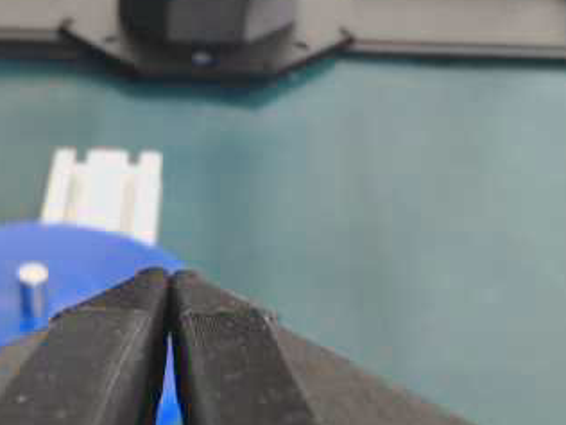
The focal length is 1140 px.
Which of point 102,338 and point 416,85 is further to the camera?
point 416,85

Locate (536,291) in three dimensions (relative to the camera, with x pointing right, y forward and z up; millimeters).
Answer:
(117, 538, -37)

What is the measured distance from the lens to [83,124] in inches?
25.71

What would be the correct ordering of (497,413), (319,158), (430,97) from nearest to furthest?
(497,413), (319,158), (430,97)

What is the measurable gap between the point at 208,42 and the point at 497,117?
0.588 ft

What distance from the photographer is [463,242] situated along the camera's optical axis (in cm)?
57.0

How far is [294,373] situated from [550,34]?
70.7 centimetres

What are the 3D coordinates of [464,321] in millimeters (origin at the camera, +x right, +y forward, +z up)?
(81, 514, -49)

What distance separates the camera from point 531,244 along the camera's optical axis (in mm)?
572

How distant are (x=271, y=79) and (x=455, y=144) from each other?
0.390 ft

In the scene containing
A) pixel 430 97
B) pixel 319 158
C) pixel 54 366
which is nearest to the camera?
pixel 54 366

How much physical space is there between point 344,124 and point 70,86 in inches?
6.67

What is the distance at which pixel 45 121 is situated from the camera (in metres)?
0.654

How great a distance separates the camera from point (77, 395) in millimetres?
105

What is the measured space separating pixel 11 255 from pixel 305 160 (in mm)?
218

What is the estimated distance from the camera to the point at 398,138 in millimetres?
661

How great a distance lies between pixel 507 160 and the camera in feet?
2.120

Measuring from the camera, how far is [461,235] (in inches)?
22.62

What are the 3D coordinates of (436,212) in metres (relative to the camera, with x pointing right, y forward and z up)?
(0.078, 0.592, 0.000)

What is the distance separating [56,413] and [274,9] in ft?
2.075

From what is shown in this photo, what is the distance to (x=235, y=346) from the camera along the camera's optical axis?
123mm

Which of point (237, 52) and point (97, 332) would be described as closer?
point (97, 332)
